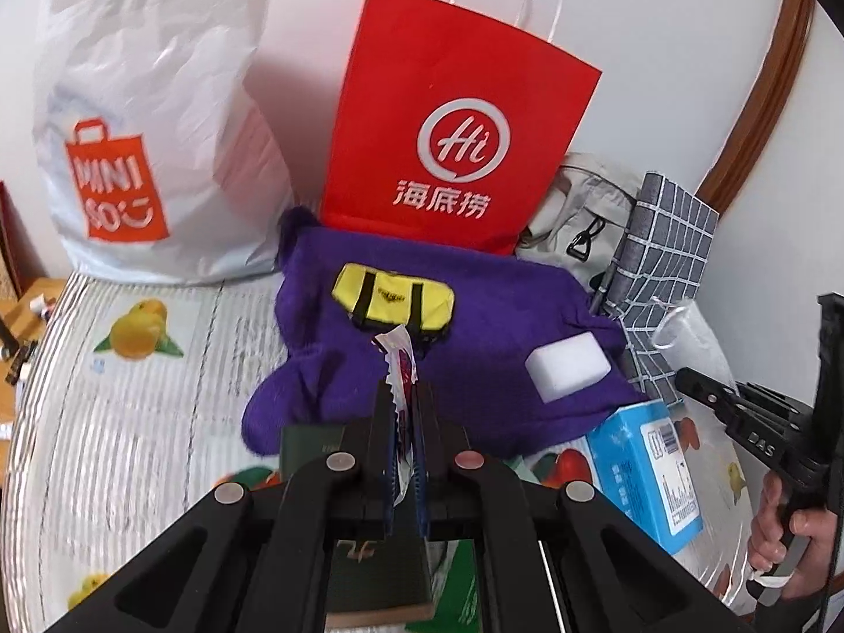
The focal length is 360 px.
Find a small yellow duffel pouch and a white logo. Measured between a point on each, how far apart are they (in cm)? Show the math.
Small yellow duffel pouch: pixel (378, 301), depth ≈ 31.6 cm
White logo: pixel (472, 136), depth ≈ 29.3 cm
Offset across the image ≈ 17.0 cm
Depth offset = 31.6 − 29.3 = 2.3 cm
Straight-line distance = √(offset across the image² + depth offset²) = √(17.0² + 2.3²) = 17.2 cm
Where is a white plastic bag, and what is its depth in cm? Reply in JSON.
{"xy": [165, 172], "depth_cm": 18.3}
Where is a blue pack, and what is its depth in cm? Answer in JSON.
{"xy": [643, 474], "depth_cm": 23.0}
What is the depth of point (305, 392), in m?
0.244
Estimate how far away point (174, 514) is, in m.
0.175
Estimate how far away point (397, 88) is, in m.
0.254
